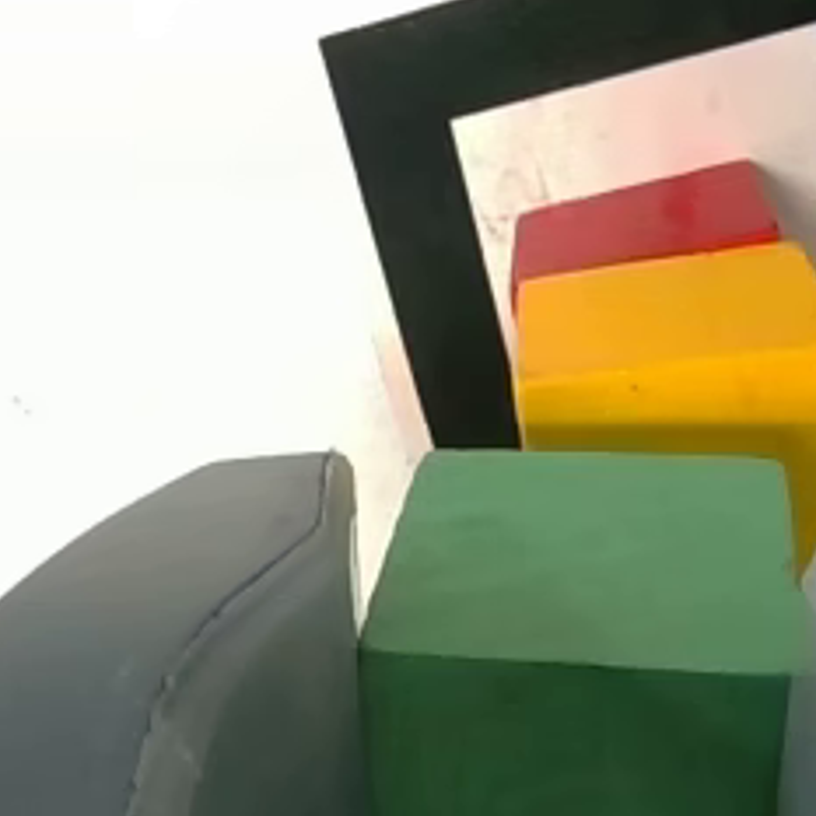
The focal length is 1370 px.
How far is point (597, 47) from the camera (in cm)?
22.1
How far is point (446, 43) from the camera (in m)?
0.224
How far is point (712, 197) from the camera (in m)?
0.218
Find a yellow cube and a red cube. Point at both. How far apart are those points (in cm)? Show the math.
Yellow cube: at (681, 372), depth ≈ 16.1 cm
Red cube: at (642, 218), depth ≈ 21.9 cm
Offset across the image ≈ 3.5 cm
Depth offset = 21.9 - 16.1 = 5.8 cm
Straight-line distance = √(offset across the image² + depth offset²) = √(3.5² + 5.8²) = 6.8 cm
